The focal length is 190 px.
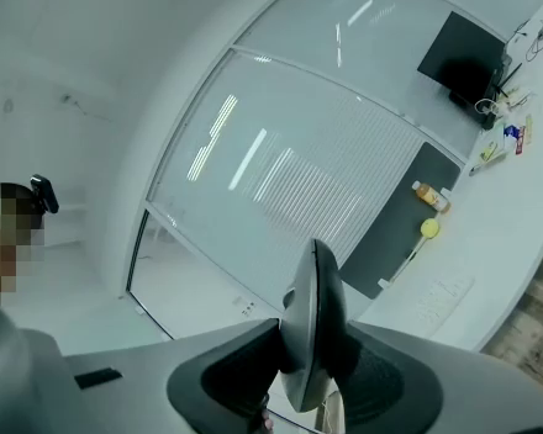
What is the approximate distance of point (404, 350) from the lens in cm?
5.4

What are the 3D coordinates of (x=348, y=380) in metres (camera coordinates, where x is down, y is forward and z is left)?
(0.087, 0.072, -0.037)

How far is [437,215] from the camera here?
0.64m

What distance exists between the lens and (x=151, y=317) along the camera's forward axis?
1.40 m

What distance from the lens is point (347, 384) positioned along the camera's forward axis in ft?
0.24

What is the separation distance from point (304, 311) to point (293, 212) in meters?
0.83

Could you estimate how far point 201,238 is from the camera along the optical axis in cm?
112.0

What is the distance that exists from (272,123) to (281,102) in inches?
5.04

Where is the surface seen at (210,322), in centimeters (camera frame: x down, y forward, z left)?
(113.0, 186.4, 70.3)

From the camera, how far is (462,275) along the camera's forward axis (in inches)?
13.14

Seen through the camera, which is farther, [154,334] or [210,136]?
[154,334]

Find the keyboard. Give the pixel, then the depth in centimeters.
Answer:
(444, 295), 35.6 centimeters

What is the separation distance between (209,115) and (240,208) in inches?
24.78

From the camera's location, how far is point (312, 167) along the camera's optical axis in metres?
0.87

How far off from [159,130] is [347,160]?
1291mm

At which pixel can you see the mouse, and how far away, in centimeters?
(311, 322), 7.8 centimeters

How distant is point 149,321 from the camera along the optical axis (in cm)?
136.8

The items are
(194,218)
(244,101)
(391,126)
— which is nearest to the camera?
(391,126)

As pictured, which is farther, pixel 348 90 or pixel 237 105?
pixel 237 105
